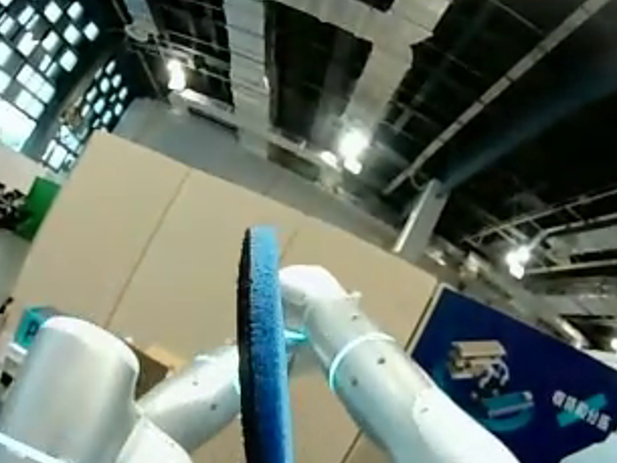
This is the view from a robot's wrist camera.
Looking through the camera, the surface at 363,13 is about 490 centimetres away.
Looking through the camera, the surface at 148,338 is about 225 centimetres away.
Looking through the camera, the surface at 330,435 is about 198 centimetres away.
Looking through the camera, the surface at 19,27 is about 598 centimetres away.
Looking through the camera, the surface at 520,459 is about 147 centimetres away.
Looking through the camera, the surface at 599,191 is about 569 centimetres away.
